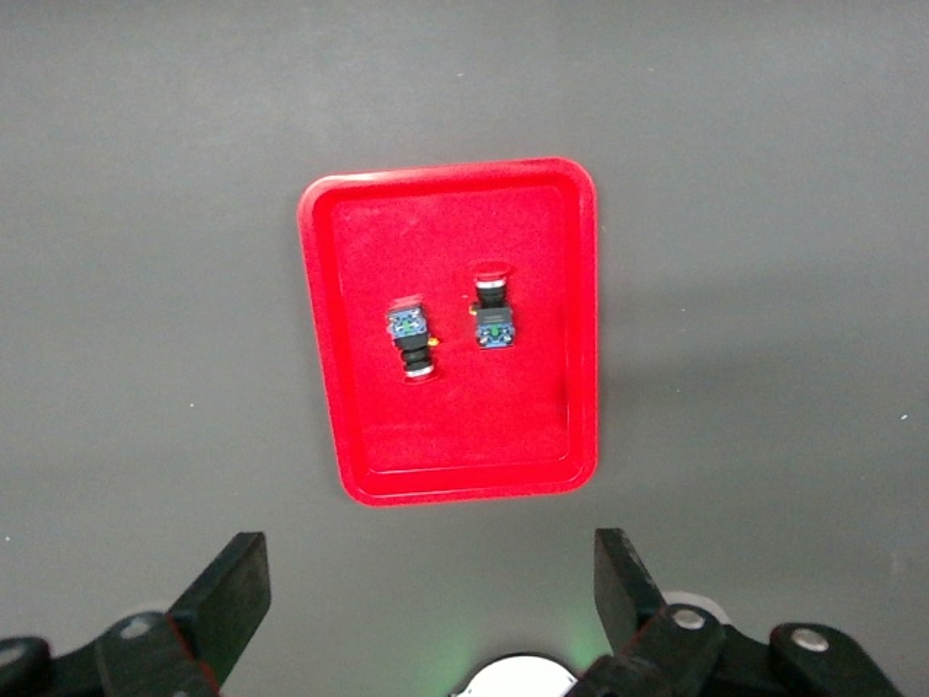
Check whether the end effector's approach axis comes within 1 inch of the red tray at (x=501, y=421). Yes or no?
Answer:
no
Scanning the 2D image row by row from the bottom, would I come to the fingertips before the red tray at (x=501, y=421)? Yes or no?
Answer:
Yes.
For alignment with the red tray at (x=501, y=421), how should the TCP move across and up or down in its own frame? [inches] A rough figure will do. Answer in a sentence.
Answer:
Move the gripper 2 inches right and 2 inches down.
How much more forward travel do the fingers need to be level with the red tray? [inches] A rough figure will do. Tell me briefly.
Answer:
The red tray: 17 inches.
